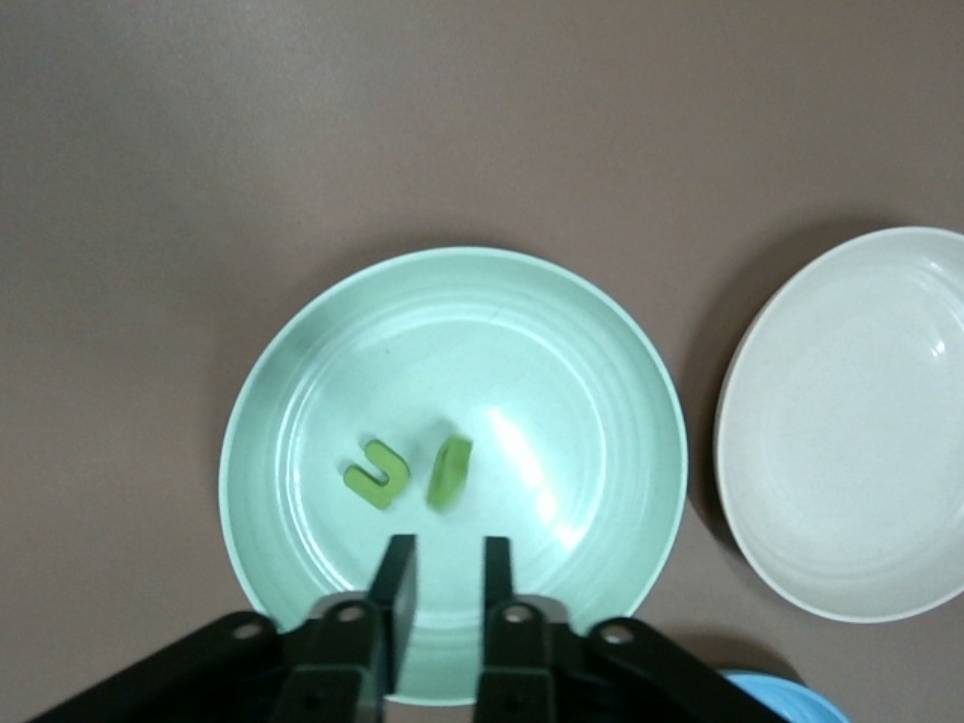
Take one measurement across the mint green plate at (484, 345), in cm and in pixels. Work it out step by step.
True size ≈ 19.2 cm
Opposite edges: (241, 581), (656, 354)
Size in the image = √((656 − 241)² + (581 − 354)²) = 473 px
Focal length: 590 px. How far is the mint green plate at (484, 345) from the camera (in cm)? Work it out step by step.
Distance = focal length × true size / size in the image = 590 × 19.2 / 473 = 23.9 cm
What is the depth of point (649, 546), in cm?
27.3
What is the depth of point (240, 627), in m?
0.11
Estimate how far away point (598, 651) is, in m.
0.11
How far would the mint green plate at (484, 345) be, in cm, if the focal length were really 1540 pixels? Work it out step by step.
Distance = focal length × true size / size in the image = 1540 × 19.2 / 473 = 62.5 cm
